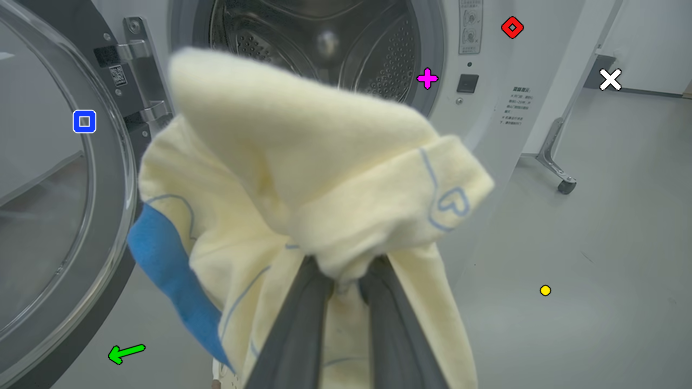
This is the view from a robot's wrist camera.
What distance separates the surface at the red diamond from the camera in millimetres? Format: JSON {"answer_mm": 271}
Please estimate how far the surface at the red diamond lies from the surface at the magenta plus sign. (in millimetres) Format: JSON {"answer_mm": 97}
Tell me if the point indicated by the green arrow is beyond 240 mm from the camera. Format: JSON {"answer": true}
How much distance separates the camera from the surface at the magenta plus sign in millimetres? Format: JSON {"answer_mm": 313}
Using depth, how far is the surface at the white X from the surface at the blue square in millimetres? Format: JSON {"answer_mm": 3850}
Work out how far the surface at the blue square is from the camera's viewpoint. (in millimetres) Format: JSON {"answer_mm": 244}
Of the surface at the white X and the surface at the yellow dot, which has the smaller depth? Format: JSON {"answer": "surface at the yellow dot"}
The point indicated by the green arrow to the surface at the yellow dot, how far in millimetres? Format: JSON {"answer_mm": 927}
